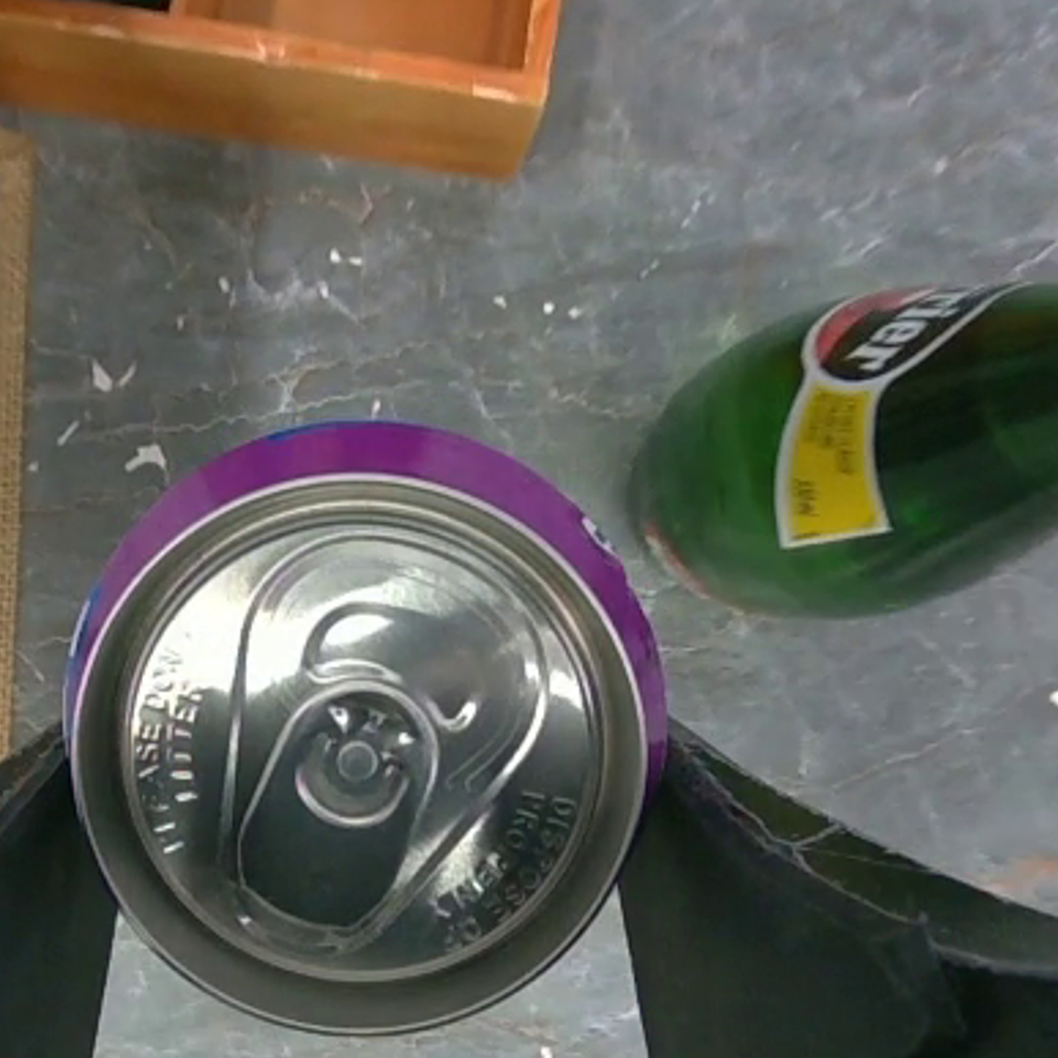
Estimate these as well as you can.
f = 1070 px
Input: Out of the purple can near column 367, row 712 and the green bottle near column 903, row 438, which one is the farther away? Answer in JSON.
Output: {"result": "green bottle"}
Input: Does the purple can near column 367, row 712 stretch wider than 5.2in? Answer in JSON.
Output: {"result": false}
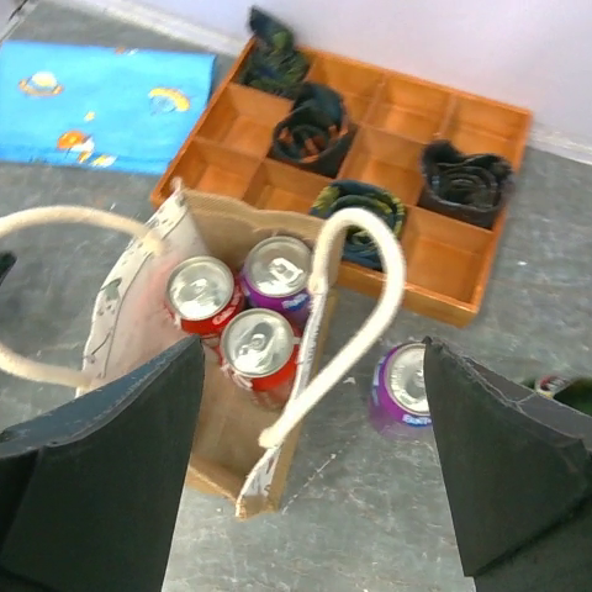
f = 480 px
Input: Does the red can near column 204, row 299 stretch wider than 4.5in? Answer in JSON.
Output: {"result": false}
